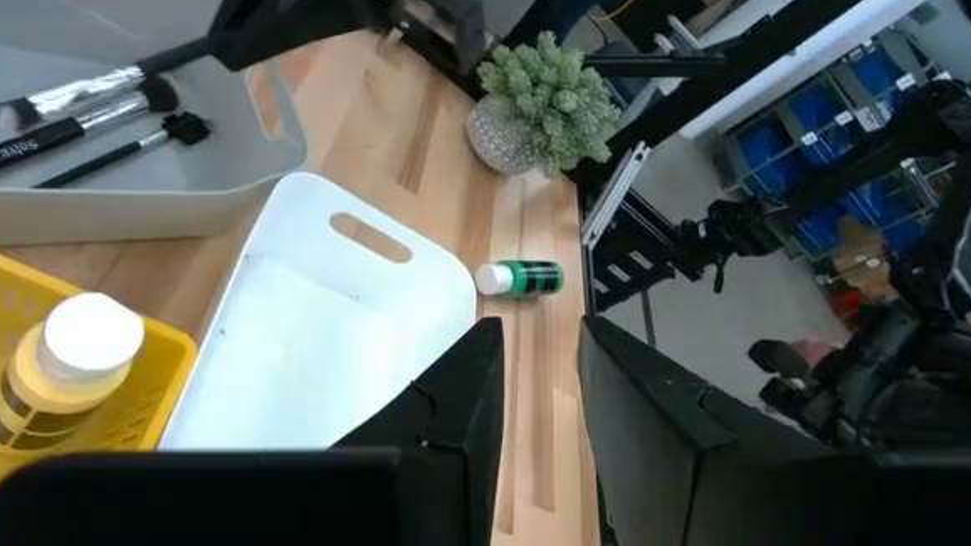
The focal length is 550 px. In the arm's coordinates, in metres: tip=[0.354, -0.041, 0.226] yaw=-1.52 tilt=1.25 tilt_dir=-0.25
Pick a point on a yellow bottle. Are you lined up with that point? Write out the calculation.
Yellow bottle: at (68, 368)
Where the gripper would land if lowered straight down: below the image
Offset right in the image ≈ -0.073 m
Offset up in the image ≈ 0.028 m
Image right, in the arm's axes = (cos(yaw), sin(yaw)) = (cos(-1.52), sin(-1.52)) = (0.051, -0.999)
Image up, in the arm's axes = (-sin(yaw), cos(yaw)) = (0.999, 0.051)
Move = offset right × image right + offset up × image up = -0.073 × (0.051, -0.999) + 0.028 × (0.999, 0.051) = (0.024, 0.074) m
New position = tip + move = (0.354, -0.041) + (0.024, 0.074) = (0.378, 0.033) m
Distance to move = √(0.024² + 0.074²) = 0.078 m
Lined up (within 0.02 m)? 0.078 ≥ 0.02, so no
